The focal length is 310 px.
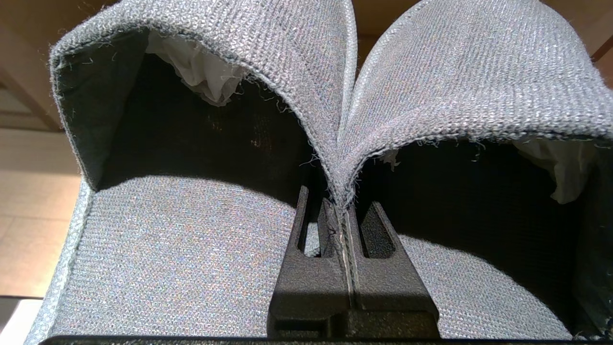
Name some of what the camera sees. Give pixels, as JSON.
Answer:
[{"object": "slippers", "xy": [182, 249]}]

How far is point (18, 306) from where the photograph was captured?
40.6cm

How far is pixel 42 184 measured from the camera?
30.04 inches

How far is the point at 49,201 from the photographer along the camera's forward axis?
2.438 feet

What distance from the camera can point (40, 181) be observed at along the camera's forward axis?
767 millimetres

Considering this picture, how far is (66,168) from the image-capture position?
0.786m

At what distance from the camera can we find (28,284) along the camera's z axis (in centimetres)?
65.2

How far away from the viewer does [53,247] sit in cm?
69.0

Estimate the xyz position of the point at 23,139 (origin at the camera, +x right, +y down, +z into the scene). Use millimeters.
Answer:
(-766, -95, 825)

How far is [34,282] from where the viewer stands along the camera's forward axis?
654 millimetres
